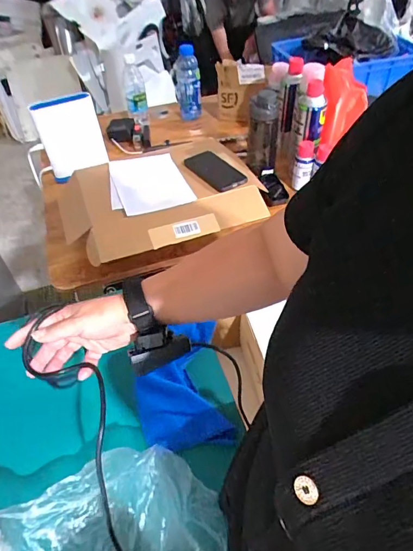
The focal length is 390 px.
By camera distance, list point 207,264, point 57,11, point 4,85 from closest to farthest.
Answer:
point 207,264
point 57,11
point 4,85

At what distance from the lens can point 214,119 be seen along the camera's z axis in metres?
1.21

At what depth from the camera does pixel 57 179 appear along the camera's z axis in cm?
104.3

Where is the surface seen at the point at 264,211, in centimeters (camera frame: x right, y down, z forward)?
(12.6, -14.0, 84.6)

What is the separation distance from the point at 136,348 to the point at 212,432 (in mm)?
194

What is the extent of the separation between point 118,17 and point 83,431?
5.881ft

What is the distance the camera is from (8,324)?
0.69 metres

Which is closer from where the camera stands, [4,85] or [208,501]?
[208,501]

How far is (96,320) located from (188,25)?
2310 millimetres

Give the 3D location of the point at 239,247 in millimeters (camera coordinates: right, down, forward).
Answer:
(35, -30, 413)

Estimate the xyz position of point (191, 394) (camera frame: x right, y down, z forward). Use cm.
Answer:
(-2.2, 17.5, 57.4)

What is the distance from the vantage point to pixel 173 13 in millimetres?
1978

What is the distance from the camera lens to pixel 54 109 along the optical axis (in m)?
0.91

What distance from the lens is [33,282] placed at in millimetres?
1681

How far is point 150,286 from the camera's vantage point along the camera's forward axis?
1.463 ft

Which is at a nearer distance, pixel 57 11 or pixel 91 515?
pixel 91 515

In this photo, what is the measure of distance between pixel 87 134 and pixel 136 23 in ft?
3.78

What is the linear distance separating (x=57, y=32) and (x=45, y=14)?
0.456 feet

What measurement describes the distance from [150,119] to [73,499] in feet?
3.51

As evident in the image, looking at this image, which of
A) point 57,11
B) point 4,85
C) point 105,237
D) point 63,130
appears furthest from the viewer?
point 4,85

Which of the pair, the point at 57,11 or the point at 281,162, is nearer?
the point at 281,162

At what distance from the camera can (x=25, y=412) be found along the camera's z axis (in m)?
0.58

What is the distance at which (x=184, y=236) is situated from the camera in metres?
0.79
